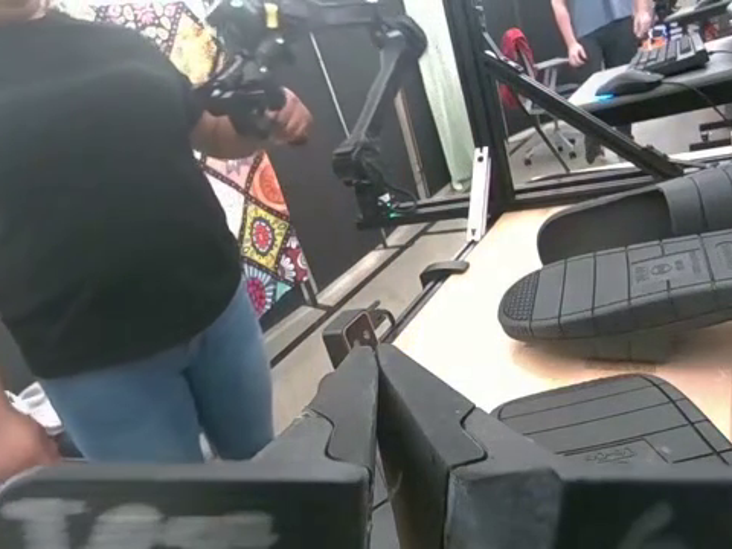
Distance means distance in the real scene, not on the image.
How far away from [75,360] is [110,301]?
3.72 inches

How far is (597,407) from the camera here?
10.82 inches

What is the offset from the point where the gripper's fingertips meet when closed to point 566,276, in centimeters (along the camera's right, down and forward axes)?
(16.4, -1.7, 31.6)

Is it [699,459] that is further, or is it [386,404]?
[699,459]

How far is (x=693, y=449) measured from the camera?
0.218m

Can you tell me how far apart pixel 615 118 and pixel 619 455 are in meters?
1.005

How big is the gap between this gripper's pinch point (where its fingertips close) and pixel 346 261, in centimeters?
300.0

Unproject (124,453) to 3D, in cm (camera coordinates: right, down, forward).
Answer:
(-35.2, 26.1, 69.1)

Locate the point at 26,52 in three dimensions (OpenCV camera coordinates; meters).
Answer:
(-0.400, -0.262, 0.551)

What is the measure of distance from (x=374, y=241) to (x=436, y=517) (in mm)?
3244

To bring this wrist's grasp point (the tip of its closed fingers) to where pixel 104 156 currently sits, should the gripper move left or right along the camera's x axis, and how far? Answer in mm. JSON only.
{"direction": "left", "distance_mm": 323}

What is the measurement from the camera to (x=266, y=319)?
8.338 ft

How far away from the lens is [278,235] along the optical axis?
259.8cm

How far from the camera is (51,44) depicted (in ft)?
1.860

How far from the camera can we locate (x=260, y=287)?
249.5cm

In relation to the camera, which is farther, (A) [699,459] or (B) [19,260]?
(B) [19,260]

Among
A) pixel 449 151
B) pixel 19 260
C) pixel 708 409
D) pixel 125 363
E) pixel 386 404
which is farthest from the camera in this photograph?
pixel 449 151

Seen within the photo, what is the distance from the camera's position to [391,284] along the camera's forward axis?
112.06 inches

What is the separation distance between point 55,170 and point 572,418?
585 mm

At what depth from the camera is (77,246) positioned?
22.92 inches

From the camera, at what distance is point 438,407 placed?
76 millimetres

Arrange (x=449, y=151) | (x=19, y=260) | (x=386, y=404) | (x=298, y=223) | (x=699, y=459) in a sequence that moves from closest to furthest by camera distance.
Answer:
(x=386, y=404)
(x=699, y=459)
(x=19, y=260)
(x=298, y=223)
(x=449, y=151)

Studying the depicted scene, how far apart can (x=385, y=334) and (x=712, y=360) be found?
0.923 feet

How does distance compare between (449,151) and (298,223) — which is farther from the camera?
(449,151)

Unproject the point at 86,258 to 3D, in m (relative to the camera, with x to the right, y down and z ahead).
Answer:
(-0.349, -0.020, 0.591)

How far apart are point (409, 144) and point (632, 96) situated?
2540 mm

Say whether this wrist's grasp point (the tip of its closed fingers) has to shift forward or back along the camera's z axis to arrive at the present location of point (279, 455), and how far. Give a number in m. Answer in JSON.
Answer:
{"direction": "back", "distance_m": 0.050}
